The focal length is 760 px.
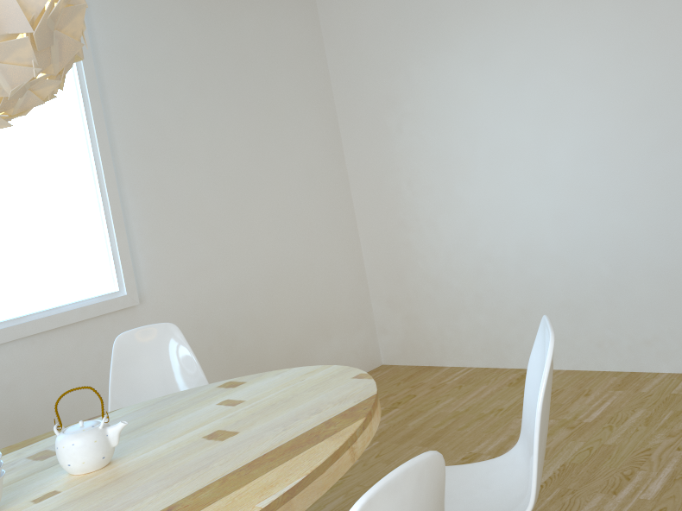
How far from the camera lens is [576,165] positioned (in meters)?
4.29

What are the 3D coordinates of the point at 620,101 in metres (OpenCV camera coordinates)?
(1.49, -0.82, 4.06)

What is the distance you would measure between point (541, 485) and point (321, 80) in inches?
123

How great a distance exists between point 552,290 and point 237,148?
205 centimetres

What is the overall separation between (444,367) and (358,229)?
111 centimetres

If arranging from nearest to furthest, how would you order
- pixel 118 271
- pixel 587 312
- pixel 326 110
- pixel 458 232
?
pixel 118 271, pixel 587 312, pixel 458 232, pixel 326 110

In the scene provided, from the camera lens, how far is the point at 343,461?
1.84 metres

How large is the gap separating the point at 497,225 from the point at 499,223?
2 cm

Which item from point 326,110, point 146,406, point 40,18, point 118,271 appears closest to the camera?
point 40,18

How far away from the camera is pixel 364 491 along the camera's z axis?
133 inches

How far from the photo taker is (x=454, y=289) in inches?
196

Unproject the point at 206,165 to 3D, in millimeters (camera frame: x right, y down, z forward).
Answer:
(-780, -524, 4397)

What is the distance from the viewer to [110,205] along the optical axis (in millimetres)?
3850

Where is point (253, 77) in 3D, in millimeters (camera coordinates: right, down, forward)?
(-551, -1119, 4725)

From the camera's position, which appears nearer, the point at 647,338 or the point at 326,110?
the point at 647,338

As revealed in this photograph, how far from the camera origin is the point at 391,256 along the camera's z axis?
5.25m

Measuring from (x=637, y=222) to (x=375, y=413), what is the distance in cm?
259

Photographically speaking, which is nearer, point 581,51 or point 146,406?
point 146,406

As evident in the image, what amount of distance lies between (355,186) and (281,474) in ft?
12.3

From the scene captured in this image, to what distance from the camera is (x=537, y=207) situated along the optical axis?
14.7 feet

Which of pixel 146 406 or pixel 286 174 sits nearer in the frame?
pixel 146 406

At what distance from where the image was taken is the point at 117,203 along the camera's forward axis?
3882 millimetres

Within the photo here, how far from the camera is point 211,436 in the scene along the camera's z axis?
82.2 inches
